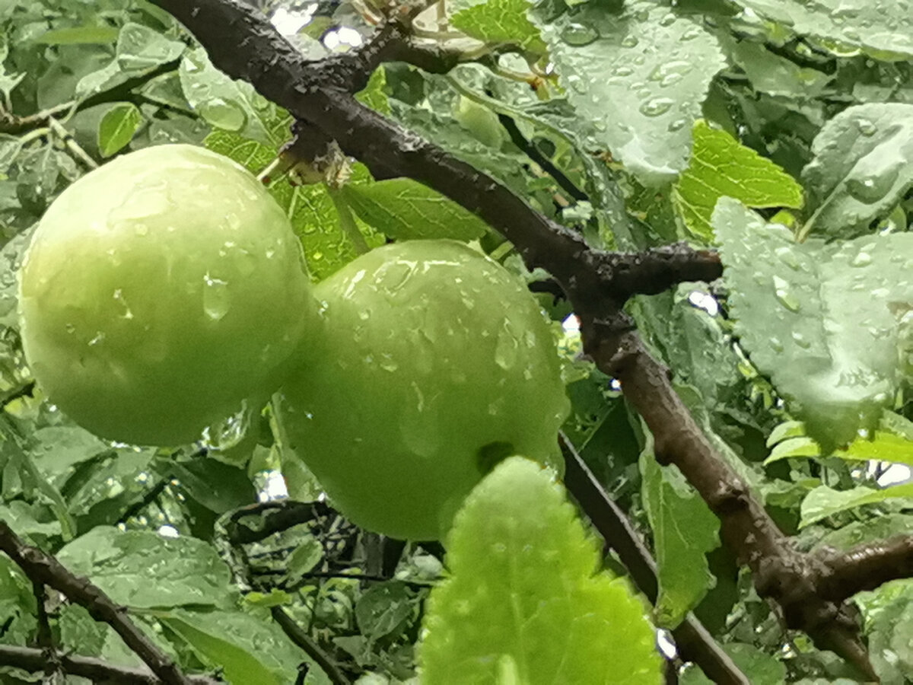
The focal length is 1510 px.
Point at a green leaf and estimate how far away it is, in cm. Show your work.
Pixel: (679, 539)
Edge pixels: (651, 455), (680, 621)
Size in pixels = sqrt((680 - 651)^2 + (621 - 455)^2) = 169 px
Physical size ≈ 2.3 cm
Distance = focal length * physical size / size in pixels = 1510 * 2.3 / 169 = 20.6 cm
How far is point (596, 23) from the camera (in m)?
0.196
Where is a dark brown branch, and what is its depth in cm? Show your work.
Pixel: (726, 494)
Edge pixels: (578, 310), (873, 677)
Size in pixels = sqrt((873 - 578)^2 + (677 - 310)^2) = 471 px
Physical size ≈ 5.8 cm
Distance = focal length * physical size / size in pixels = 1510 * 5.8 / 471 = 18.6 cm
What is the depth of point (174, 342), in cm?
19.8
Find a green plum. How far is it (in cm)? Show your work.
Pixel: (161, 295)
Edge pixels: (68, 412), (252, 177)
Size in pixels = sqrt((252 - 68)^2 + (412 - 177)^2) = 298 px
Physical size ≈ 4.0 cm
Distance = focal length * physical size / size in pixels = 1510 * 4.0 / 298 = 20.3 cm
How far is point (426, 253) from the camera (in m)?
0.221
